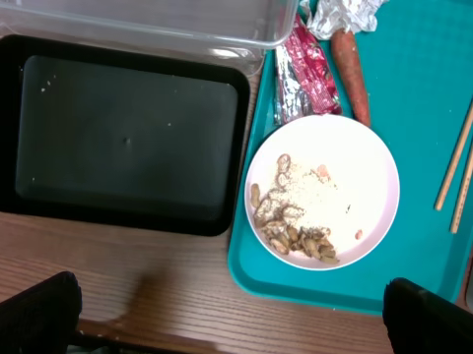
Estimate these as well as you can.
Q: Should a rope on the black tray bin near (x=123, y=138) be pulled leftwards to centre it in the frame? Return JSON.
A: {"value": "no"}
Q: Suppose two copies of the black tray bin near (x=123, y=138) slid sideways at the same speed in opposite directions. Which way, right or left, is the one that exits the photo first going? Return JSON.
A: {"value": "left"}
